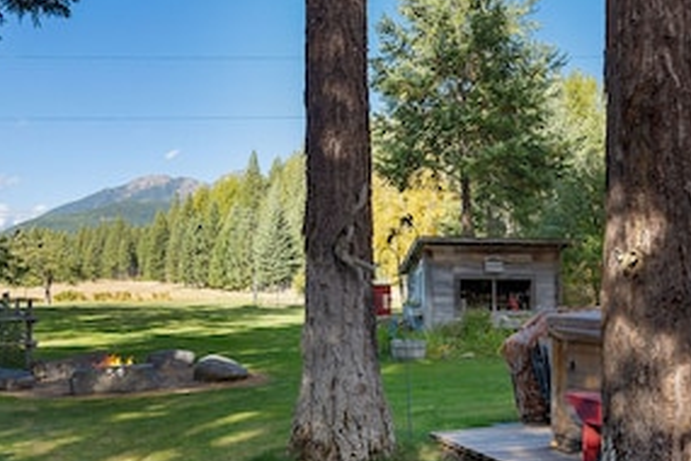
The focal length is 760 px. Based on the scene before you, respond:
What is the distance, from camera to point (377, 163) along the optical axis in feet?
84.0

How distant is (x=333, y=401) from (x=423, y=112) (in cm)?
1879

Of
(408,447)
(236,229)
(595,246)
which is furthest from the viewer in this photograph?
(236,229)

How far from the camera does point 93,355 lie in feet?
64.7

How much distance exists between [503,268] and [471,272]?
962mm

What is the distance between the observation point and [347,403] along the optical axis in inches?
237

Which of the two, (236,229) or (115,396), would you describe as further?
(236,229)

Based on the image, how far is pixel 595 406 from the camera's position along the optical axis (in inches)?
222

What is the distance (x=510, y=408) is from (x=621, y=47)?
7.12 m

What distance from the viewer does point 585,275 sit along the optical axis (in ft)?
79.0

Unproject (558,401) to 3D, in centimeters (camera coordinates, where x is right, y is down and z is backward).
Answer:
(190, 151, -648)

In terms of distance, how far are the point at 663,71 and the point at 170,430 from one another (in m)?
7.68

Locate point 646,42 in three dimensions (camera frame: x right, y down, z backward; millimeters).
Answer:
(1328, -820, -3295)

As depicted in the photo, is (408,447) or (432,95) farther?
(432,95)

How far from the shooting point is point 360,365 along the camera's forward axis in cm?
605

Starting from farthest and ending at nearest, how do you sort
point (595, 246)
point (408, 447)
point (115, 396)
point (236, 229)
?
point (236, 229) > point (595, 246) > point (115, 396) > point (408, 447)

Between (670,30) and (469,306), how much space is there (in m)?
19.1

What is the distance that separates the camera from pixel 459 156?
2382 cm

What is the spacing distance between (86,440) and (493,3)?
19596 mm

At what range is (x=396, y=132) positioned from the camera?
24.4 metres

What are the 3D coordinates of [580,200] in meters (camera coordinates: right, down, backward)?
(8.46, -1.05, -26.60)

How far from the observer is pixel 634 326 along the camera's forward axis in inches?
128
